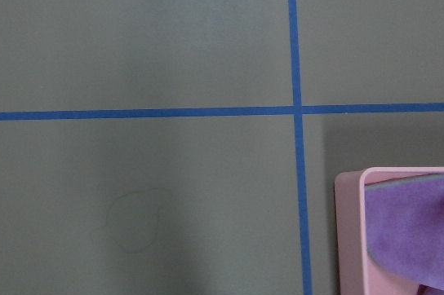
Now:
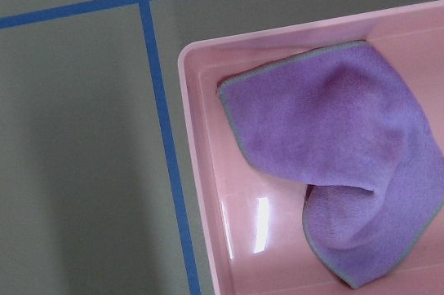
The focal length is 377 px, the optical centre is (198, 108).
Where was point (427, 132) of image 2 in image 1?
out of view
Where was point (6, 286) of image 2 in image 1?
out of view
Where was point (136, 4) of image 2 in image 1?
[291, 115]
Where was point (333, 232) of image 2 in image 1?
out of view
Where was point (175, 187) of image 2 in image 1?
[305, 270]
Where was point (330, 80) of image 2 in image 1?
out of view
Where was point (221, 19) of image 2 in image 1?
[358, 137]
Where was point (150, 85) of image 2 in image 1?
[295, 181]
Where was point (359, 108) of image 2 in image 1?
out of view
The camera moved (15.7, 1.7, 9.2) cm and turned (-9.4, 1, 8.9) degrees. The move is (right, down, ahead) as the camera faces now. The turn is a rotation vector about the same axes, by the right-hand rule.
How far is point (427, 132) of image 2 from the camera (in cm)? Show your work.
In image 1: out of view, so can't triangulate
Estimated depth: about 33.3 cm
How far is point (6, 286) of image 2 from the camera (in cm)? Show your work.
In image 1: out of view, so can't triangulate
Estimated depth: about 36.8 cm
